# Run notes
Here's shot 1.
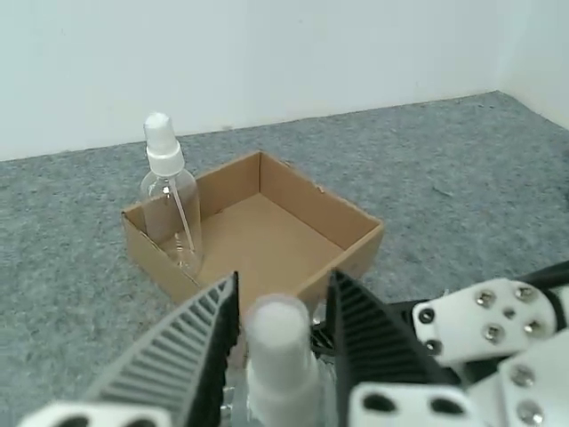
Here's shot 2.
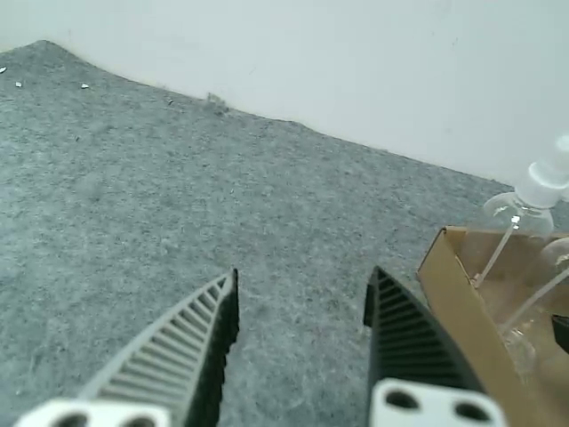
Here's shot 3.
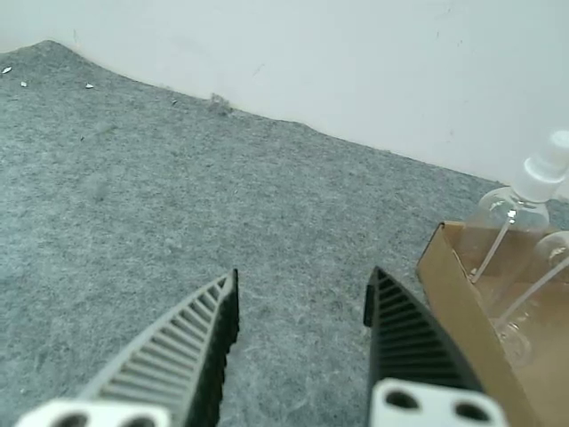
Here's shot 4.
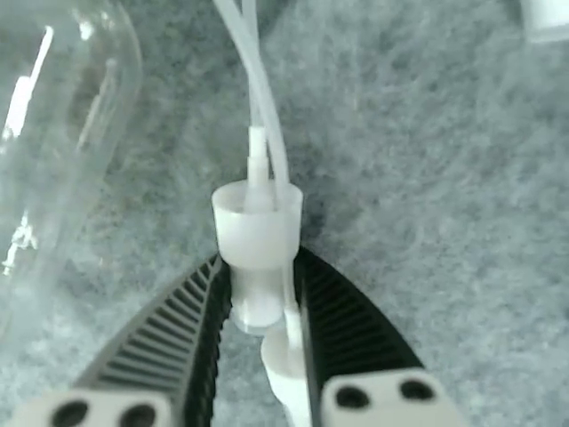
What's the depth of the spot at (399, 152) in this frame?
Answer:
11.1 cm
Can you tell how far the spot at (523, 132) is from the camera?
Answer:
10.8 cm
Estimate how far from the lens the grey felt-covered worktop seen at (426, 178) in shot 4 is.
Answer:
11.4 cm
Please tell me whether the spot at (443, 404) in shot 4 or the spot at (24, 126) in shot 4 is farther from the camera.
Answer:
The spot at (24, 126) in shot 4
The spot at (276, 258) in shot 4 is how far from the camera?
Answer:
11.5 cm
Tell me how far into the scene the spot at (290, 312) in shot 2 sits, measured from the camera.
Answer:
33.2 cm
